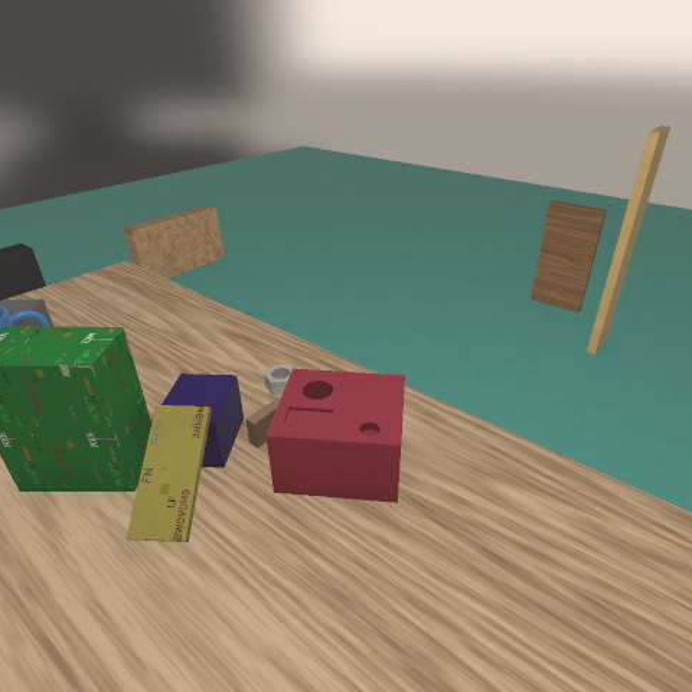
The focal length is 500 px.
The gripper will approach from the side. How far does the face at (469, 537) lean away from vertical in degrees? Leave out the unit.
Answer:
90
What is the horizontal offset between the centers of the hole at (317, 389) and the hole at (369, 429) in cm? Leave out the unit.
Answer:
8.2
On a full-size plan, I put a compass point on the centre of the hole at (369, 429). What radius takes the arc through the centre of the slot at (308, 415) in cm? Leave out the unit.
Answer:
6.3
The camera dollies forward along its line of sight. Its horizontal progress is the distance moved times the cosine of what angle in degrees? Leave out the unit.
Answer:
32
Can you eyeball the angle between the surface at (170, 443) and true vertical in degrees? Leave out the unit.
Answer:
56
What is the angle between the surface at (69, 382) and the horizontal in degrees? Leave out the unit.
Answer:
90
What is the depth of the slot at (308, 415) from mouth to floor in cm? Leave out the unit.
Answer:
0.4
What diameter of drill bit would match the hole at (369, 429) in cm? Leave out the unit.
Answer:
1.9
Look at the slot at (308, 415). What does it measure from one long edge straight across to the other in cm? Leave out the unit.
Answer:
2.3
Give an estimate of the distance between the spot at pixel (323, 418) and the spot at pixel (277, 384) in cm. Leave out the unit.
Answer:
16.2
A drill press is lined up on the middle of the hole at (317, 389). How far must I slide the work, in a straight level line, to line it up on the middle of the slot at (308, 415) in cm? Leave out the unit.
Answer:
4.2
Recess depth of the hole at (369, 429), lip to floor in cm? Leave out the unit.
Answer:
0.9
